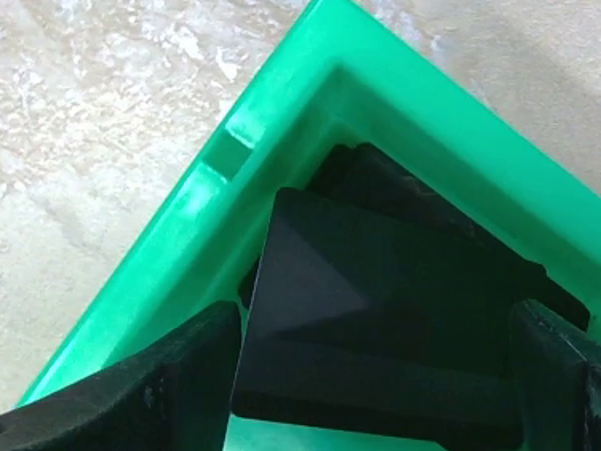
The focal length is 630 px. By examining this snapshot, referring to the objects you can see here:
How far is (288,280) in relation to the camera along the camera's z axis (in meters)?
0.143

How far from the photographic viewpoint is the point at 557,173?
113mm

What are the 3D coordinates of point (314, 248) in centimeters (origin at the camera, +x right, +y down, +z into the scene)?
(0.3, 0.5, 14.7)

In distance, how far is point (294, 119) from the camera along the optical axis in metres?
0.118

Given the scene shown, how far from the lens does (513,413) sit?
14.3 cm

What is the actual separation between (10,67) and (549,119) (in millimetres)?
161

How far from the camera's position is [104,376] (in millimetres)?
101

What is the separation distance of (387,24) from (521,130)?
5.2 centimetres

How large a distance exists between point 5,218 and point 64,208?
0.69 inches

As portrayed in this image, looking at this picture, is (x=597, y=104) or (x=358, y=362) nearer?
(x=358, y=362)

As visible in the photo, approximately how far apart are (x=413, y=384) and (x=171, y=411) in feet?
0.198

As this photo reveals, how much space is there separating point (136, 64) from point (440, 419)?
0.435ft

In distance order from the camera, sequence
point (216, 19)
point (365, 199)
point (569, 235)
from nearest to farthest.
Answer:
point (569, 235)
point (365, 199)
point (216, 19)

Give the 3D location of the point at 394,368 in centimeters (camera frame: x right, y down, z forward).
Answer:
(2.1, 3.3, 14.2)

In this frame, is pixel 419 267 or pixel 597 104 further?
pixel 597 104

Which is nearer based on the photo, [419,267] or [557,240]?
[557,240]

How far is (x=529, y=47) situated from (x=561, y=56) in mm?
11

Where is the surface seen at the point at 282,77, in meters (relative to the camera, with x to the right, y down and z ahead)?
(-0.003, -0.026, 0.114)

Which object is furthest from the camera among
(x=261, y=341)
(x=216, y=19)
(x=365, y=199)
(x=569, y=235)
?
(x=216, y=19)

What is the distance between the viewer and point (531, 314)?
5.11 inches

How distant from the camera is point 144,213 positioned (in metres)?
0.195

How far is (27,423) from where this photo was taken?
0.268 feet

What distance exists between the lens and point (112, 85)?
0.194 m
